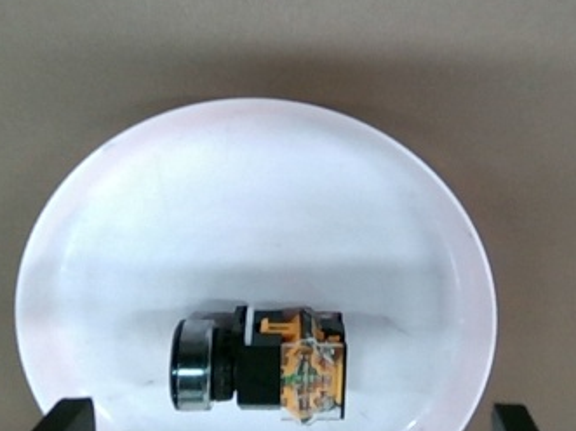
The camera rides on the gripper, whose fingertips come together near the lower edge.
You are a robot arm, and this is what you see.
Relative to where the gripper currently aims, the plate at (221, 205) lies 3.6 cm to the left and 3.6 cm up.
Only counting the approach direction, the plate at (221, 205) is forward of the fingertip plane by 10.5 cm.
